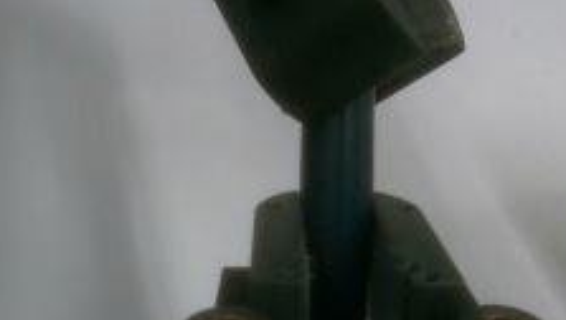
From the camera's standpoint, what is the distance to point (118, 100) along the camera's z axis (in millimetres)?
251

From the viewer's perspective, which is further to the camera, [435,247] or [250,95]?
[250,95]

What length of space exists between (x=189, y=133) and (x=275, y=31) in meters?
0.19

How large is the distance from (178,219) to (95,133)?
0.184ft

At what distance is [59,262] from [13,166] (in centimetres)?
4.9

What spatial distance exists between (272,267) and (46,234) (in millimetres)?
154

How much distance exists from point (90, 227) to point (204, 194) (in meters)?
0.05

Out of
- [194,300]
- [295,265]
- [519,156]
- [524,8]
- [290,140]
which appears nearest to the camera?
[295,265]

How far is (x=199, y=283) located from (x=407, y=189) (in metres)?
0.10

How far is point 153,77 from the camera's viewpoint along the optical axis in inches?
10.42

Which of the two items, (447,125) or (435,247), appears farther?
(447,125)

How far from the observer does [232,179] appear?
235 millimetres

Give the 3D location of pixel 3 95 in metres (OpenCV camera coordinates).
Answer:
(-0.121, -0.028, 0.241)

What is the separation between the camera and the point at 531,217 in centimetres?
25.1

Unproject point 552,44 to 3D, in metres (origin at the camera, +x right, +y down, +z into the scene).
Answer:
(0.166, -0.071, 0.346)

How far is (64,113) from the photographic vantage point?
24.1cm

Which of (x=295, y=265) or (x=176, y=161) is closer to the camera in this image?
(x=295, y=265)

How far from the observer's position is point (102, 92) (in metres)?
0.25

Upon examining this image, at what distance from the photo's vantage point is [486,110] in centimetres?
29.3

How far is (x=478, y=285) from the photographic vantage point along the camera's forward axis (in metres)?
0.22

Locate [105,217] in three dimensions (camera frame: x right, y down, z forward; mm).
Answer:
(-69, 22, 212)

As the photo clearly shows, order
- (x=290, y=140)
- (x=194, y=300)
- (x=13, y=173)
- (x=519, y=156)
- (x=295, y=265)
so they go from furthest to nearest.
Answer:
1. (x=519, y=156)
2. (x=290, y=140)
3. (x=13, y=173)
4. (x=194, y=300)
5. (x=295, y=265)

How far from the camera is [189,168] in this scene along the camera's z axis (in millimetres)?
234
